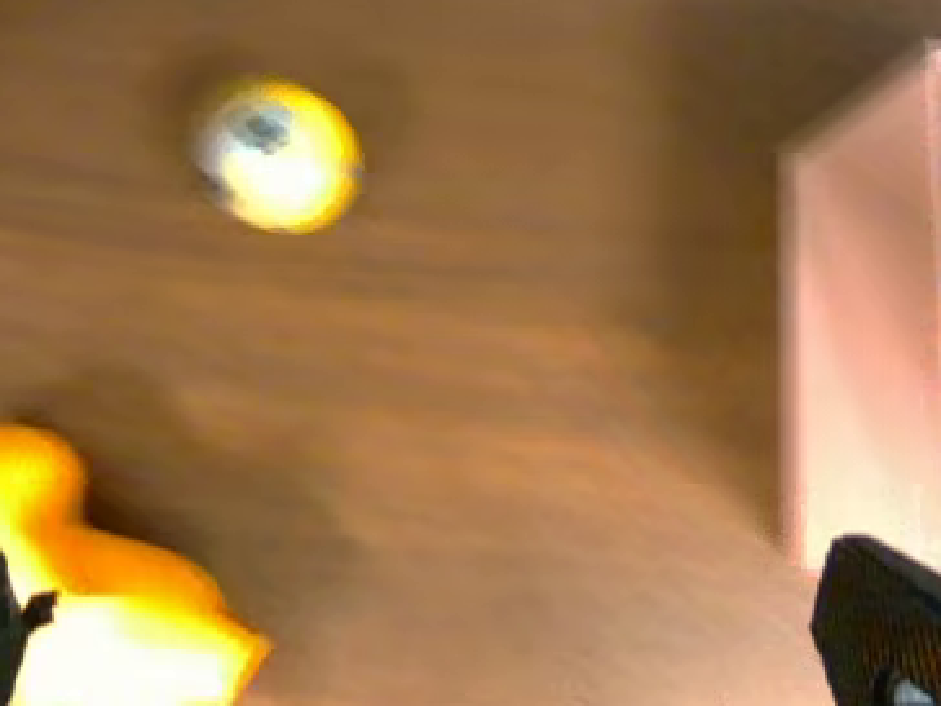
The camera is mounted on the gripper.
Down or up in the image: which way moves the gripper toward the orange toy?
Down.
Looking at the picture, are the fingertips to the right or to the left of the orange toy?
Right.
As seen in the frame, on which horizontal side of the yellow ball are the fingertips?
Right.
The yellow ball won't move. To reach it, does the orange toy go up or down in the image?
Up.
